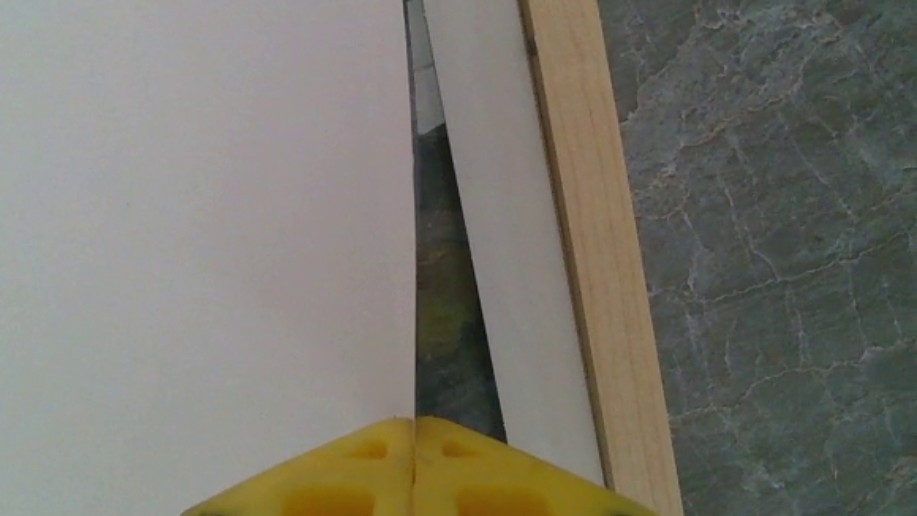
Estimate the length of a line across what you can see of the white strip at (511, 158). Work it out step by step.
Actual size ≈ 2.4 cm
Endpoints: (456, 169), (542, 152)
Size in pixels = √((542 - 456)² + (169 - 152)²) = 88 px
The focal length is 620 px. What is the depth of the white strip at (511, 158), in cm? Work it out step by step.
Depth = focal length × actual size / size in pixels = 620 × 2.4 / 88 = 16.9 cm
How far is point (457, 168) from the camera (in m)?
0.173
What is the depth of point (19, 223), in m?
0.174
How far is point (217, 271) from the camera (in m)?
0.177
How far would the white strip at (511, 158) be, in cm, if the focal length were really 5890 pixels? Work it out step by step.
Depth = focal length × actual size / size in pixels = 5890 × 2.4 / 88 = 160.6 cm
